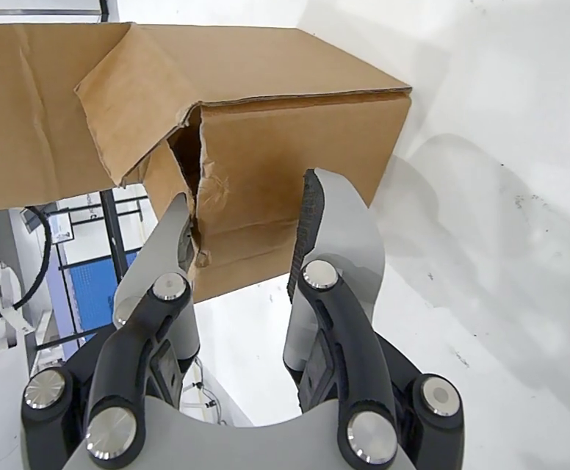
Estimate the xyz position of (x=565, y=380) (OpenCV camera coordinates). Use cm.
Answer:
(7.9, 4.2, 10.7)

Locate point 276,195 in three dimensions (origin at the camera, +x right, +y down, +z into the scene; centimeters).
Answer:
(-0.6, -1.2, 12.4)

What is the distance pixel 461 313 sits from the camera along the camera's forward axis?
0.132 m

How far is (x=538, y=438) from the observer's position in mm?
118

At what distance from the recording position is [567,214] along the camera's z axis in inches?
3.76

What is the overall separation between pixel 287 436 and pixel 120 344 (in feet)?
0.120

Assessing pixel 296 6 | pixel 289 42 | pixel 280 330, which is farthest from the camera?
pixel 280 330

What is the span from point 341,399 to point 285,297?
19.0 cm

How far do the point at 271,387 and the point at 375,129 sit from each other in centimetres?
25.8

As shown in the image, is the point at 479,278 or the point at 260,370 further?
the point at 260,370

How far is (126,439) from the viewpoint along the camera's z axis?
5.6 cm

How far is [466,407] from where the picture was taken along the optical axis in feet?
0.462

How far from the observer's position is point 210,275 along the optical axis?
0.451 feet

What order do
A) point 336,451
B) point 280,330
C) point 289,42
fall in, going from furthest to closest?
point 280,330
point 289,42
point 336,451

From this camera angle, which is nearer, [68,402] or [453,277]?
[68,402]

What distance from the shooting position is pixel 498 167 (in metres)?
0.107

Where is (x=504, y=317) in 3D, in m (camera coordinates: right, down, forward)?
(0.068, 0.027, 0.119)

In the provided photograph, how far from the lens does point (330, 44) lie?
152 mm

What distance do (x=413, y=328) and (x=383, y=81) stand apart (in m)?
0.100

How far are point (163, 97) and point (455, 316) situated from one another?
0.125 meters

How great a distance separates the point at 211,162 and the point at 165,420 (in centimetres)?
6.6

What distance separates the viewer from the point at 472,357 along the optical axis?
0.133m

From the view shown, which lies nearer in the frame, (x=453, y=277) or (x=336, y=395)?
(x=336, y=395)
